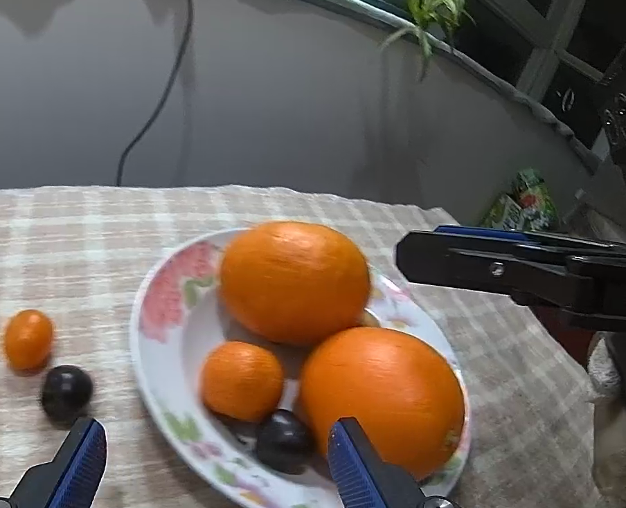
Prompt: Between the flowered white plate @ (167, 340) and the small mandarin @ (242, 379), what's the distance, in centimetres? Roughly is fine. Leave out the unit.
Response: 4

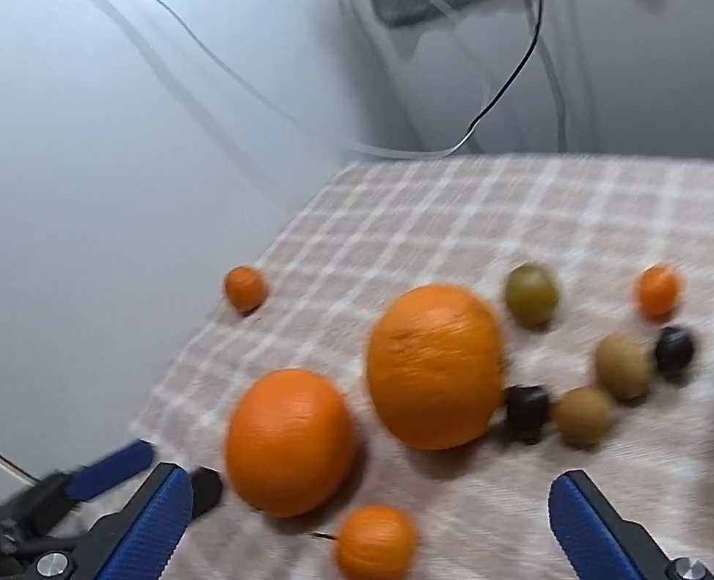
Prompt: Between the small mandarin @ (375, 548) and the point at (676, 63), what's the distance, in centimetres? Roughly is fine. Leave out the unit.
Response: 48

